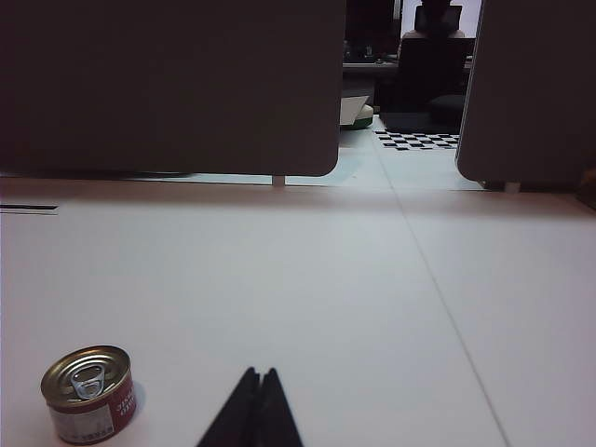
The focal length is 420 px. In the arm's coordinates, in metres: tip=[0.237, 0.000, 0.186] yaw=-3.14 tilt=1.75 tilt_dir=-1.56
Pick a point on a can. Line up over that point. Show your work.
Can: pixel (88, 390)
Where the gripper would land: below the image
Offset right in the image ≈ -0.129 m
Offset up in the image ≈ 0.138 m
Image right, in the arm's axes = (cos(yaw), sin(yaw)) = (cos(-3.14), sin(-3.14)) = (-1.000, -0.002)
Image up, in the arm's axes = (-sin(yaw), cos(yaw)) = (0.002, -1.000)
Move = offset right · image right + offset up · image up = -0.129 · (-1.000, -0.002) + 0.138 · (0.002, -1.000) = (0.129, -0.138) m
New position = tip + move = (0.237, 0.000) + (0.129, -0.138) = (0.366, -0.138) m
Distance to move = √(0.129² + (-0.138)²) = 0.189 m
Lined up to begin with (within 0.02 m)? 0.189 ≥ 0.02, so no
